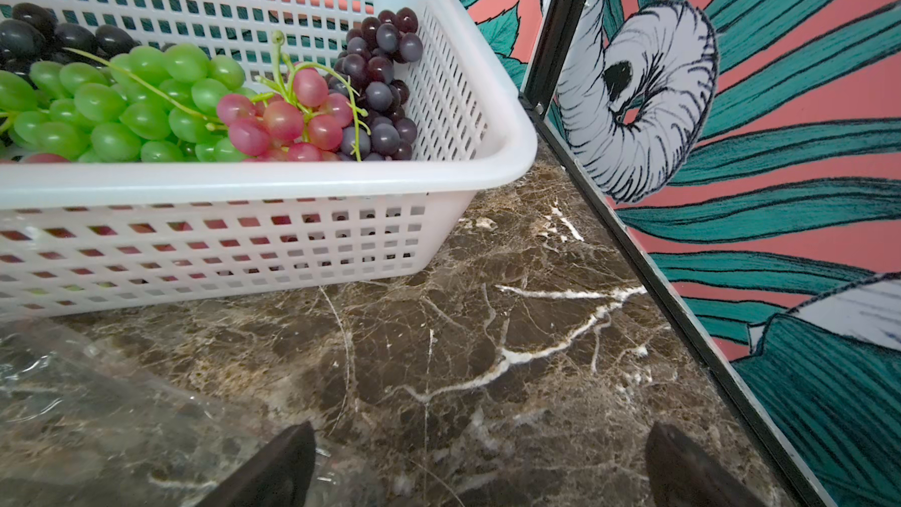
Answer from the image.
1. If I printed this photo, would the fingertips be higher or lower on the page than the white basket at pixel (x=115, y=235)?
In the photo, the fingertips appear lower than the white basket at pixel (x=115, y=235).
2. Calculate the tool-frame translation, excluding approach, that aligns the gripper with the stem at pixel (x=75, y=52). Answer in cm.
To line the gripper up with the stem at pixel (x=75, y=52) in its own frame, it should move 24.4 cm to the left and 9.6 cm up.
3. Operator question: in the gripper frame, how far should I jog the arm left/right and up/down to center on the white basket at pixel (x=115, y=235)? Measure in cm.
The in-plane displacement from the gripper axis to the white basket at pixel (x=115, y=235) amounts to 13.0 cm to the left and 3.8 cm up.
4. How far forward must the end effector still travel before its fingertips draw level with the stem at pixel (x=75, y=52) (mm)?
166 mm from the fingertips.
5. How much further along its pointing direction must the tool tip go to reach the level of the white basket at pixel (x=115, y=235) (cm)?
The white basket at pixel (x=115, y=235) is 4.5 cm ahead.
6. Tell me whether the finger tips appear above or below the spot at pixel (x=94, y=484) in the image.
In the image, the finger tips are above the spot at pixel (x=94, y=484).
